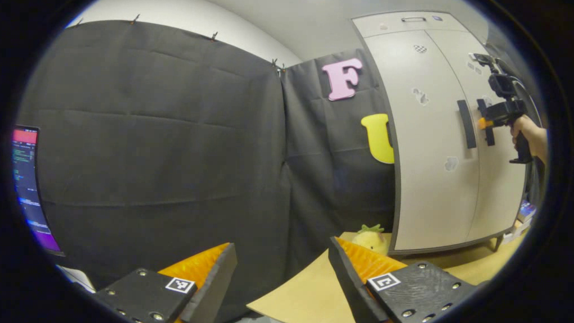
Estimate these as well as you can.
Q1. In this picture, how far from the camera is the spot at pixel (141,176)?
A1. 47.4 centimetres.

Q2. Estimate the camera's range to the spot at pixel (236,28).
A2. 127.3 centimetres.

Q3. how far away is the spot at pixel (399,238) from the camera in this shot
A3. 43.2 centimetres.

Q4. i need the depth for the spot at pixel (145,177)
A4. 48.7 centimetres.

